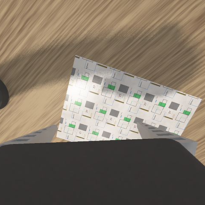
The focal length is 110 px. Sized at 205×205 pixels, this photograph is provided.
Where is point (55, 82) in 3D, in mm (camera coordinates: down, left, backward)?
(-46, 107, -263)

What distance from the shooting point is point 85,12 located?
0.725 ft

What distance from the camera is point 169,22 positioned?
0.698ft

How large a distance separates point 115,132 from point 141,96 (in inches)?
4.35

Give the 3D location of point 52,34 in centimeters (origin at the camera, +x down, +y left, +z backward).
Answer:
(-13.8, 10.2, -23.6)

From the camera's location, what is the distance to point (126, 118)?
27.3cm

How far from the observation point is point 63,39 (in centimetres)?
23.7

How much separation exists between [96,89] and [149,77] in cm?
11.9

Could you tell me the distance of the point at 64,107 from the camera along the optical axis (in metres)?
0.278

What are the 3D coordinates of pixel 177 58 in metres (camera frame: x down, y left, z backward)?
(-0.091, -0.156, -0.228)

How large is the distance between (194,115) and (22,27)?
422mm

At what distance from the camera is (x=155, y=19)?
214 mm

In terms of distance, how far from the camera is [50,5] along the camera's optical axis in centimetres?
22.3

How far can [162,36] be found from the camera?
220mm

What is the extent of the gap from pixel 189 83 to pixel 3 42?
1.342ft

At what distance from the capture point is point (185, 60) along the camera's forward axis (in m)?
0.228
